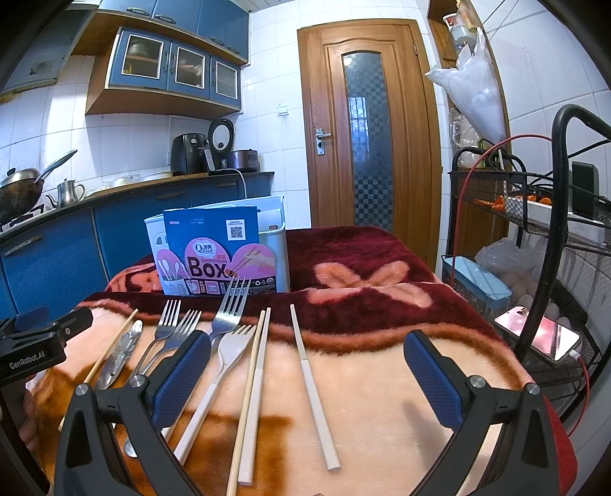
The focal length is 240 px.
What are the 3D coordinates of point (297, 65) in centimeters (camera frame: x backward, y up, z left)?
(-119.5, 140.3, 6.3)

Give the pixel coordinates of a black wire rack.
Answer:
(553, 244)

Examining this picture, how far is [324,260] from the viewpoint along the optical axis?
37.4 centimetres

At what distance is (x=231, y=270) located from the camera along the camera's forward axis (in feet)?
0.861

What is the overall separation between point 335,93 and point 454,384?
162.1cm

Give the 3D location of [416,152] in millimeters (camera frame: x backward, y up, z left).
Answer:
(-1201, 690, -674)

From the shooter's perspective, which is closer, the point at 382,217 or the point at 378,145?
the point at 378,145

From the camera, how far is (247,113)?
1.447m

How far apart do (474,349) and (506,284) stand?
1.066 feet

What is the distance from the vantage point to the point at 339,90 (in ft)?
3.892

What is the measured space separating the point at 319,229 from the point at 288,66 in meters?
1.487

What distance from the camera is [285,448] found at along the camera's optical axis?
0.328 ft

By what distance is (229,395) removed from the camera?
0.138 meters

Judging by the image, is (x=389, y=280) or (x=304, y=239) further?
(x=304, y=239)

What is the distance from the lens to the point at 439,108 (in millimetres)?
1030

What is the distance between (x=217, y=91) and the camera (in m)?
1.157

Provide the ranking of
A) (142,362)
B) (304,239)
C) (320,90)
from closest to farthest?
(142,362) < (304,239) < (320,90)

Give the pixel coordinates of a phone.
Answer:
[539,336]

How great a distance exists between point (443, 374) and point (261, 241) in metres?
0.225

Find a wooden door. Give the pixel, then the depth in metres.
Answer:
(366, 129), 1.247 metres
